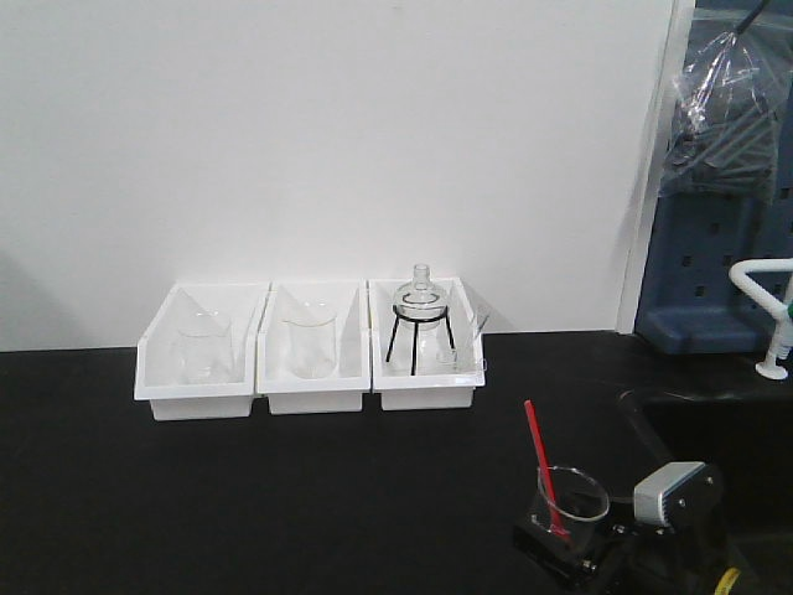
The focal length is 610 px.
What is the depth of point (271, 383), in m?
0.82
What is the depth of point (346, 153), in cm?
93.4
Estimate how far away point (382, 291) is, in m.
1.01
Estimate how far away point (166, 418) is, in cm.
85.4
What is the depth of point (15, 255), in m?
0.95
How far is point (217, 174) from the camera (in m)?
0.93
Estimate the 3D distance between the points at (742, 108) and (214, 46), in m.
0.76
